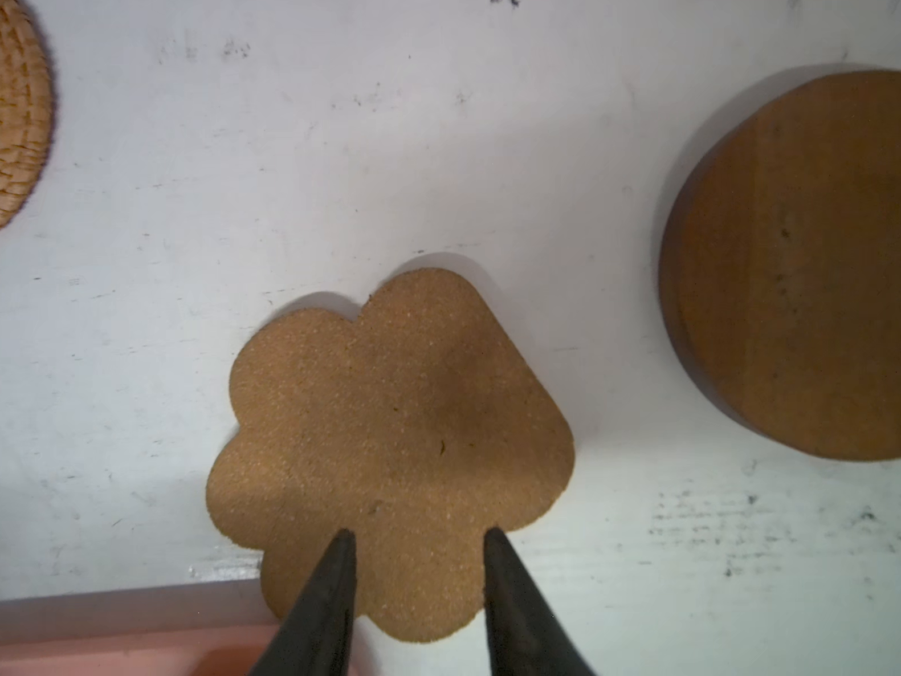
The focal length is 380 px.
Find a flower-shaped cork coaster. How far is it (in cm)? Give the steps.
Position in the image: (404, 437)
Edge pixels: (256, 548), (527, 367)
Size in the image = √((527 - 256)² + (548 - 367)²) = 326 px
Real size ≈ 11.4 cm
Distance from the camera = focal length × real size / size in the image = 380 × 11.4 / 326 = 13.3 cm
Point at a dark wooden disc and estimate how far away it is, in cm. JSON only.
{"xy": [814, 252], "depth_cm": 11.9}
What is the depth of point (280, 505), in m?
0.137
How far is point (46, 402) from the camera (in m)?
0.148
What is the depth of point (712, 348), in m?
0.122
